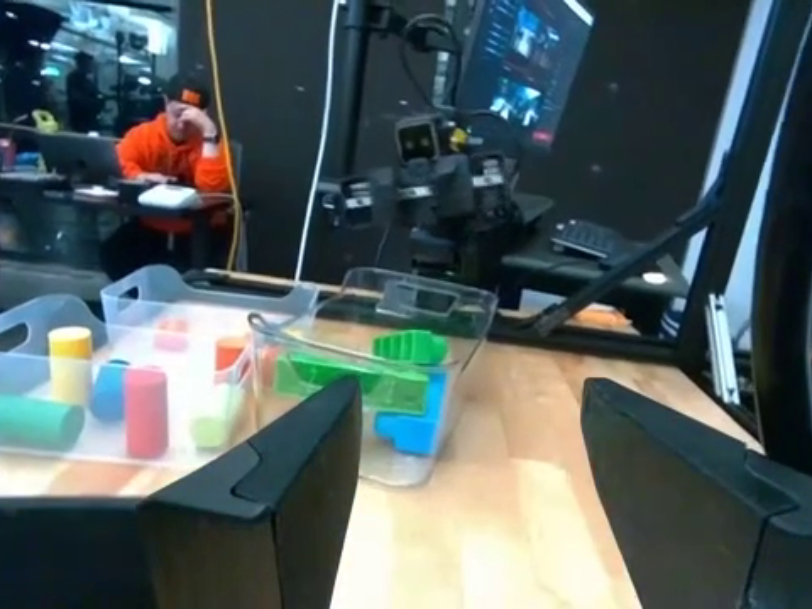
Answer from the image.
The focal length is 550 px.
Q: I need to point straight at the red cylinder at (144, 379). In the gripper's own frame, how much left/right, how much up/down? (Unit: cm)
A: Aligning the claw with the red cylinder at (144, 379) in the end effector's frame takes 20.2 centimeters left and 12.4 centimeters down.
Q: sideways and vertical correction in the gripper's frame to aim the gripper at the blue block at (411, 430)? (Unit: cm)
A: Aligning the claw with the blue block at (411, 430) in the gripper's own frame takes 1.1 centimeters left and 19.1 centimeters down.
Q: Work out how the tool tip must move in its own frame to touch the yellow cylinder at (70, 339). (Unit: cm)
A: Move 28.9 centimeters left, 11.7 centimeters down and 31.0 centimeters forward.
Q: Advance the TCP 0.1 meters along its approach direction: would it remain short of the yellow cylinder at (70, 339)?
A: yes
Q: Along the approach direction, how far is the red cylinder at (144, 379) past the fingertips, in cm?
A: The red cylinder at (144, 379): 25.2 centimeters.
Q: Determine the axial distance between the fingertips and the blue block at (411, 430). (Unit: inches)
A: That'd be 11.5 inches.
